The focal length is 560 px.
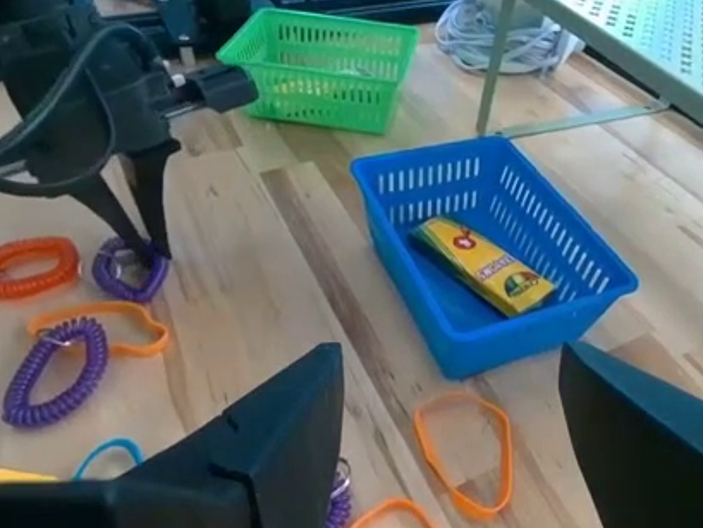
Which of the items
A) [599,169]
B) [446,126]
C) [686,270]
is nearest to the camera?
[686,270]

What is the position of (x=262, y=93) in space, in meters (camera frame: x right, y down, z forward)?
(-0.073, -0.143, 0.477)

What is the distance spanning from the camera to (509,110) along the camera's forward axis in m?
0.517

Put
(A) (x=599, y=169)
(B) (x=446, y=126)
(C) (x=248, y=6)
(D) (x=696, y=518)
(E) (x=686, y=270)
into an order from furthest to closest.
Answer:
(C) (x=248, y=6) > (B) (x=446, y=126) > (A) (x=599, y=169) > (E) (x=686, y=270) > (D) (x=696, y=518)

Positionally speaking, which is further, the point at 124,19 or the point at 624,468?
the point at 124,19

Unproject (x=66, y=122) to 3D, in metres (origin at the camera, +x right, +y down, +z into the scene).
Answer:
(-0.140, -0.070, 0.291)

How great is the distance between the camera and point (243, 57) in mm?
508

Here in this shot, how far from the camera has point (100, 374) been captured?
30.0cm

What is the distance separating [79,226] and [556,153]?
14.66 inches

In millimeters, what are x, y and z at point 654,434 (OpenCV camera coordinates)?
(40, 22, 69)

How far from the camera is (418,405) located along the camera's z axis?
0.959ft

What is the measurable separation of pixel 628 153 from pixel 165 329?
0.398 metres

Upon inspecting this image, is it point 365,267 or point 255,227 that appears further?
point 255,227

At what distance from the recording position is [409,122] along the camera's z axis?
498 millimetres

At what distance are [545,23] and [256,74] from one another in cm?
29.0

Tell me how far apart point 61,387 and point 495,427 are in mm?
226

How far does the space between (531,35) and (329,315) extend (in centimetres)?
38.3

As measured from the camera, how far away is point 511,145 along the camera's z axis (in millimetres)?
368

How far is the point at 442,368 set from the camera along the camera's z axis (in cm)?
30.5

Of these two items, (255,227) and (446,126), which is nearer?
(255,227)

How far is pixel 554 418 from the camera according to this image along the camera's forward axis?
0.285 metres

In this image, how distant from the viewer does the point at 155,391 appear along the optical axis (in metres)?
0.302

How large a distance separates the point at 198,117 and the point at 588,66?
41.2cm
